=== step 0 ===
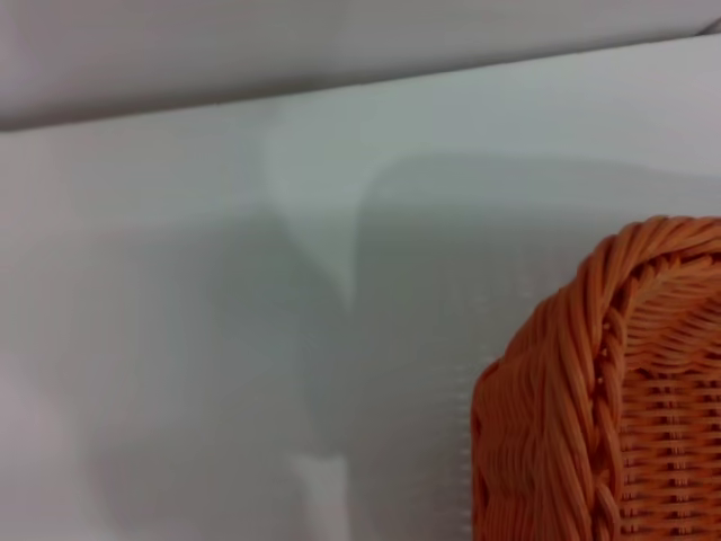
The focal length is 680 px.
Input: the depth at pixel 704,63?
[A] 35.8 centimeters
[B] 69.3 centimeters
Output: [A]
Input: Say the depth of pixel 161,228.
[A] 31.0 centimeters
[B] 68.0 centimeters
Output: [A]
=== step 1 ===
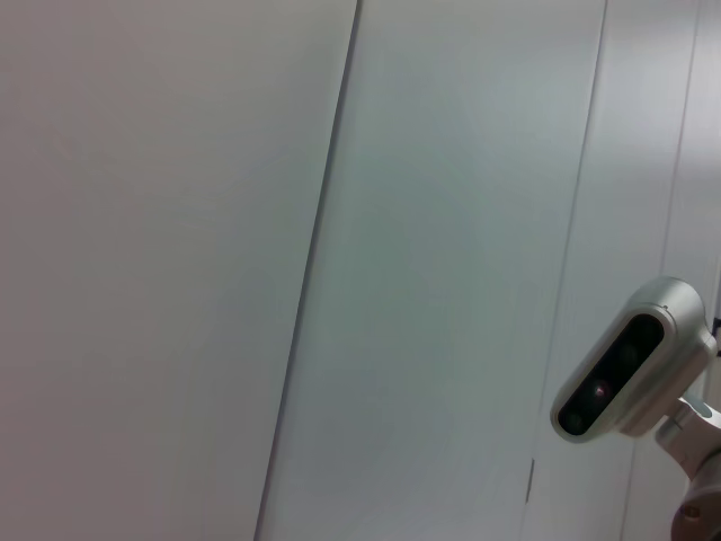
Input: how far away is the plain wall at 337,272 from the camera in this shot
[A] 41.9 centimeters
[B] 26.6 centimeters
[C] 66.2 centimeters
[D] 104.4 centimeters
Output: [A]
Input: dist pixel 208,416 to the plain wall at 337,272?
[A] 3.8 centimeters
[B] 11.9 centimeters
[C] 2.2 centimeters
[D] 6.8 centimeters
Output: [B]
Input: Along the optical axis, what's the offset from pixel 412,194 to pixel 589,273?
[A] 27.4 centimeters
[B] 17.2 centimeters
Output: [A]
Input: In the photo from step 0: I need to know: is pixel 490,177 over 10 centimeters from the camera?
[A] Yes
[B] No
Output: [A]
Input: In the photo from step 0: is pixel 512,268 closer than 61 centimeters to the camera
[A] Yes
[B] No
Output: [A]
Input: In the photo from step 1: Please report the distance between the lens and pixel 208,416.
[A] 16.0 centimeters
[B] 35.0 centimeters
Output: [B]
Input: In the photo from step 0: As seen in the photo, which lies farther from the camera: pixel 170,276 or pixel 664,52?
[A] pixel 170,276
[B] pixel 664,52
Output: [B]
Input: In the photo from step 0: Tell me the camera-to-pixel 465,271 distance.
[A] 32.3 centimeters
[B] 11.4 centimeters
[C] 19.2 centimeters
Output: [A]
